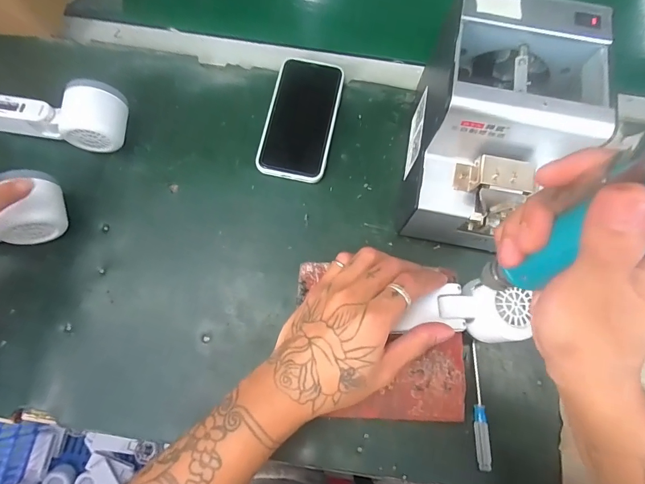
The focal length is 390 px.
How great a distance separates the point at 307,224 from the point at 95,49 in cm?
32.2

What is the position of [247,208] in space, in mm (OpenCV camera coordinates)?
(-79, -35, 410)

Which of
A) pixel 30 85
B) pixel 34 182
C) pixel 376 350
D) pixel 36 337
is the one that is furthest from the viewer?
pixel 30 85

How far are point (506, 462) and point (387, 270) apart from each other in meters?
0.221

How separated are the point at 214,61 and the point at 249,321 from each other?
30.8 centimetres

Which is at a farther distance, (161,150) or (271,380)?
(161,150)

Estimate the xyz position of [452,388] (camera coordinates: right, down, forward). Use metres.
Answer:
(0.110, 0.123, 0.326)

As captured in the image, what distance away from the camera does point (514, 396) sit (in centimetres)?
36.5

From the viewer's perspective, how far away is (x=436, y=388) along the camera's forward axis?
0.325 m

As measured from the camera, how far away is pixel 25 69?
464 millimetres

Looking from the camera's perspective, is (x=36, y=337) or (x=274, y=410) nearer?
(x=274, y=410)

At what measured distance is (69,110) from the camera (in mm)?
381

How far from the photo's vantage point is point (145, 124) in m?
0.432

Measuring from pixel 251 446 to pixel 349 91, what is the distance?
372mm

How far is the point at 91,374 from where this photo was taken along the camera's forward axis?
358 millimetres

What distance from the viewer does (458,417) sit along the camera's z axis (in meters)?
0.323

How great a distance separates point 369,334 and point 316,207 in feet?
0.592

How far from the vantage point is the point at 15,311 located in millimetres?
370

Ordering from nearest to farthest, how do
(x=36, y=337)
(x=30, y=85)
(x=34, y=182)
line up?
(x=34, y=182), (x=36, y=337), (x=30, y=85)

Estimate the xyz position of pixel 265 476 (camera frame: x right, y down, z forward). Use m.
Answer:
(-0.072, 0.292, 0.483)

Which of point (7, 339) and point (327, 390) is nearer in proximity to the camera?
point (327, 390)

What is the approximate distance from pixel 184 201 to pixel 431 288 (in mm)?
267

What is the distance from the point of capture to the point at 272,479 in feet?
1.591
